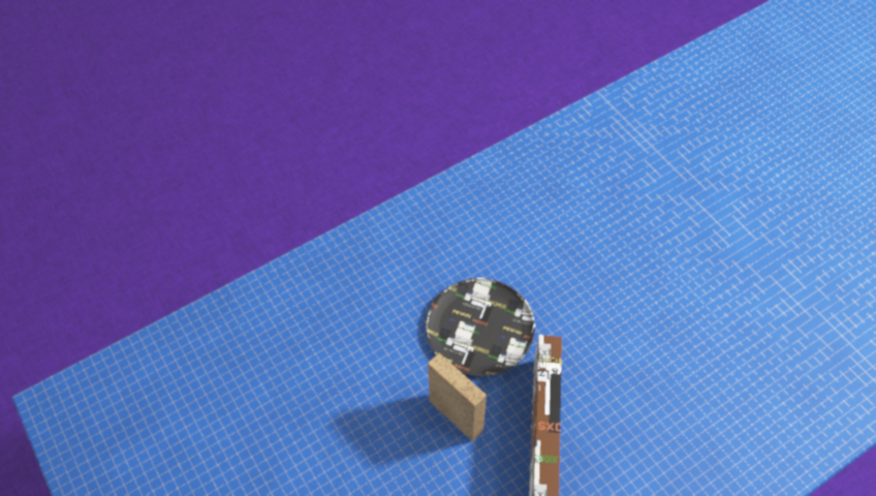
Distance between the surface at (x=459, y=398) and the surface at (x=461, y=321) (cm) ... 16 centimetres
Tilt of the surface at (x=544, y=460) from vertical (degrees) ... 90 degrees
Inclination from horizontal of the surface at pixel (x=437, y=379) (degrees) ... 89 degrees
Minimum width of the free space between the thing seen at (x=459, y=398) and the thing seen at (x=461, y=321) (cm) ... 3 centimetres
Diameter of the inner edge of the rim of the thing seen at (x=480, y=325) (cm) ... 13 centimetres
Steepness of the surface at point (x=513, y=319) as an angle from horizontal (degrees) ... 1 degree
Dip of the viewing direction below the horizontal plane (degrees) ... 58 degrees
